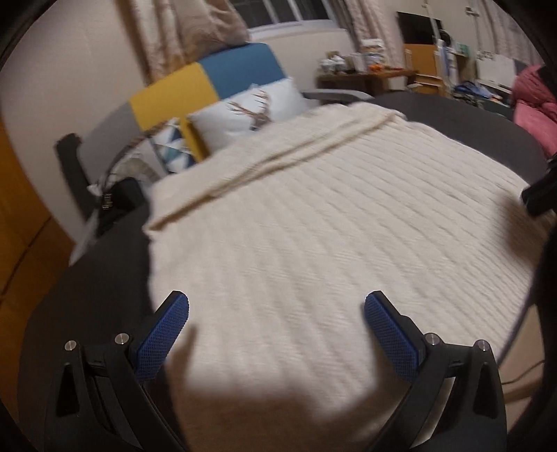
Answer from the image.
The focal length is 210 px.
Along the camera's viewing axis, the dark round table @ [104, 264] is 28.9 centimetres out.
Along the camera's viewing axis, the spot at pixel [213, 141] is 80.0 centimetres out.
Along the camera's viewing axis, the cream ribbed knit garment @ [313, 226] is 17.2 centimetres out.
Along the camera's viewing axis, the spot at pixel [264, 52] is 81.3 centimetres out.
